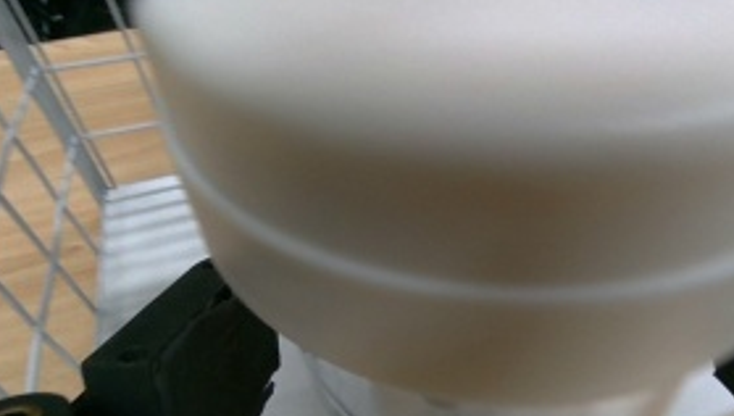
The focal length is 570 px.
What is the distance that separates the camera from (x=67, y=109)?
21.1 centimetres

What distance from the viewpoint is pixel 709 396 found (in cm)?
13.8

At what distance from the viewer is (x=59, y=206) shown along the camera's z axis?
0.183m

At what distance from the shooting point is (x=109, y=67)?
322 millimetres

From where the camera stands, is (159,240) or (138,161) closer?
(159,240)

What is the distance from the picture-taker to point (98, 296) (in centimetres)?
18.8

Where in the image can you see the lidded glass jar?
(514, 325)

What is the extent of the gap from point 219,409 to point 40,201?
20.5 cm

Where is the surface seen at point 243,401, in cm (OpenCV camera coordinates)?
(-1.8, 2.8, 8.4)

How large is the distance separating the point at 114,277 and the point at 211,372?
0.130 meters

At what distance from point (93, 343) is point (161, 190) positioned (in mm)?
59

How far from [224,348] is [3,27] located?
15.0cm

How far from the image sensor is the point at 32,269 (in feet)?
0.717

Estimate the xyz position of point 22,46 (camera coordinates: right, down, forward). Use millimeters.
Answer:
(-104, -49, 193)

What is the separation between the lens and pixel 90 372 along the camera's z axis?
68 millimetres

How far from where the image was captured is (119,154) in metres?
0.263
